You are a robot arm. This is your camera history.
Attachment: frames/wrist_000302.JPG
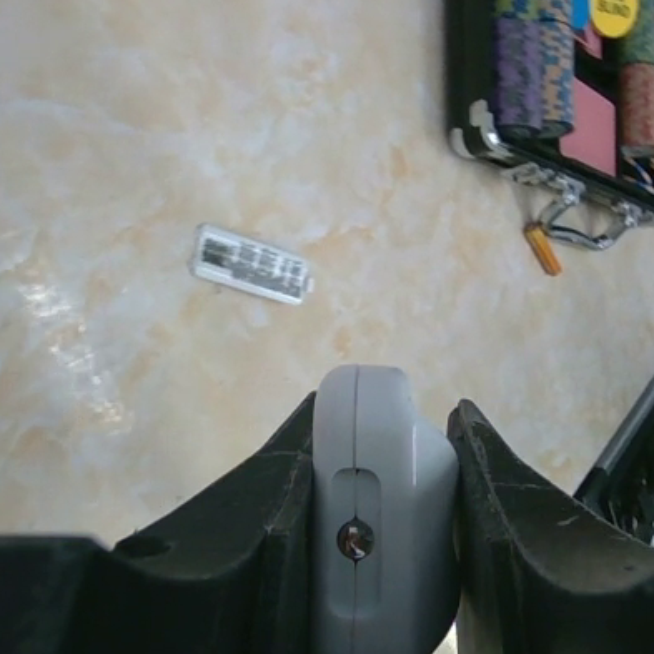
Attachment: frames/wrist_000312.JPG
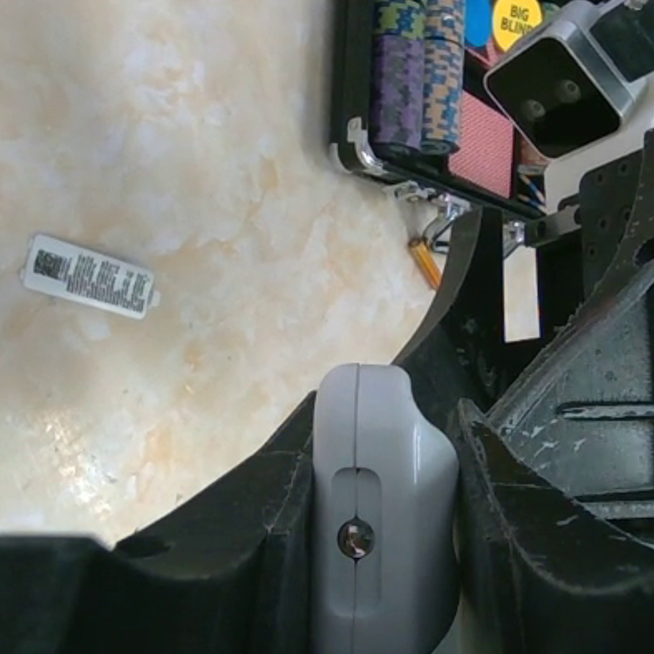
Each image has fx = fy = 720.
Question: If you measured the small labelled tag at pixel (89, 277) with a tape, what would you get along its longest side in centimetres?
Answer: 5.6

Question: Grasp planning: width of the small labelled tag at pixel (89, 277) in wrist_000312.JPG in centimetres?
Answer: 2.4

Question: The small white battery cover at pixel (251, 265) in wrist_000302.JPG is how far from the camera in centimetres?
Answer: 32.5

